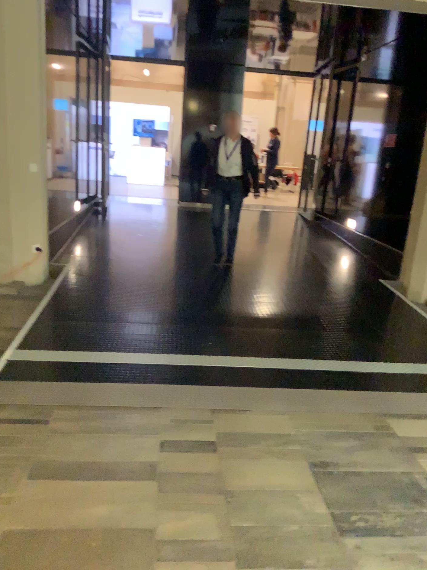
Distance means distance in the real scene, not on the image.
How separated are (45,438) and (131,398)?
0.60 m

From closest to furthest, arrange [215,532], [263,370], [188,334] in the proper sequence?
1. [215,532]
2. [263,370]
3. [188,334]

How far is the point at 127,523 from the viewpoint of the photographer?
1965 millimetres

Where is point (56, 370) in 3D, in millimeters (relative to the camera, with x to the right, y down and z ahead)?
(-1037, 570, 3160)

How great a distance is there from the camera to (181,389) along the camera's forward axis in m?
3.09

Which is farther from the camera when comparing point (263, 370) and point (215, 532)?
point (263, 370)

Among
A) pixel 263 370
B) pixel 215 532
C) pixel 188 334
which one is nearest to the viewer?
pixel 215 532

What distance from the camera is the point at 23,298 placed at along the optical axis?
180 inches

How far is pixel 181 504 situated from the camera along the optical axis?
209cm

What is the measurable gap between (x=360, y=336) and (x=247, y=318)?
977 mm

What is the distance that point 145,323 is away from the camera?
3981mm

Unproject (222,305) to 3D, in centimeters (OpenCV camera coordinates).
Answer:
(8, 19, 454)

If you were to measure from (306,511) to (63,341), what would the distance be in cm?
216

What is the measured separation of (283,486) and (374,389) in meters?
1.28

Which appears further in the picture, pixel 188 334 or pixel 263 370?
pixel 188 334

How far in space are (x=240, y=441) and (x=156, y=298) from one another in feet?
7.19

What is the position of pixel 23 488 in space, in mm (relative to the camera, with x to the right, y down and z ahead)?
(-845, 904, 2118)

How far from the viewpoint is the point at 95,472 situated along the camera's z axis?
7.39ft

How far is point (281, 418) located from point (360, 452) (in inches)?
19.3

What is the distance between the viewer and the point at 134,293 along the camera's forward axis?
4.61 meters

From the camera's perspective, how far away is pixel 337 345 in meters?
3.81

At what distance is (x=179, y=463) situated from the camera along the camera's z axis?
2.36 m
